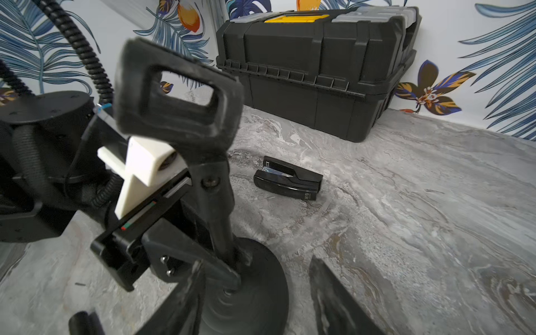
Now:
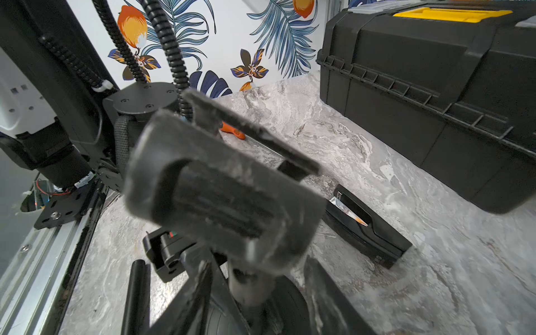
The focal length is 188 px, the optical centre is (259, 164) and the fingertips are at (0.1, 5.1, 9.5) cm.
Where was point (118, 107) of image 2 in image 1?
[10, 119]
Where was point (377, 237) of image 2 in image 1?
[302, 181]
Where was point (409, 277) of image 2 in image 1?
[328, 199]
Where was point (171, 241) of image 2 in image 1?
[127, 232]
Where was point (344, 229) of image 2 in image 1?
[278, 185]
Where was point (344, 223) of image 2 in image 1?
[277, 180]
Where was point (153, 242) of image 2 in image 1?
[106, 241]
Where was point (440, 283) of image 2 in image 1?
[345, 194]
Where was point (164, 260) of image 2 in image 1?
[124, 252]
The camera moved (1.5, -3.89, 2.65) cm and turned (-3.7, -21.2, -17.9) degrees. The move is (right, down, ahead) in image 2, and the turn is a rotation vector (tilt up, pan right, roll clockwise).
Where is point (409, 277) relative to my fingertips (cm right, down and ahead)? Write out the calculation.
Match in image 1: (328, 199)
Lens distortion: small, but non-square pixels can throw off triangulation
Estimated depth ≈ 20.9 cm
Right of the camera ≈ 16.8 cm
Down from the camera ≈ 11.8 cm
From the fingertips = (right, down, depth) − fingertips = (16.8, 11.8, 20.9) − (0.1, 5.1, 9.5) = (16.7, 6.7, 11.4) cm
Between the fingers? no
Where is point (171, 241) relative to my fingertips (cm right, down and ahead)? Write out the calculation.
Match in image 1: (127, 232)
Lens distortion: small
Without the rotation = (127, 232) rotated by (3.7, 21.2, 17.9) degrees = (203, 182)
Parallax in y = 182 − 241 = -59 px
Pixels from centre = 182 − 164 = 18 px
Depth = (focal length × move down − pixels from centre × move ahead) ÷ parallax = (188 × (-3.89) − 18 × 2.65) ÷ (-59) = (-731.32 − 47.7) ÷ (-59) = -779.02 ÷ (-59) = 13.2 cm
Right of the camera ≈ -6.2 cm
Down from the camera ≈ 5.1 cm
From the fingertips = (right, down, depth) − fingertips = (-6.2, 5.1, 13.2) − (0.1, 5.1, 9.5) = (-6.3, 0.0, 3.7) cm
Between the fingers? no
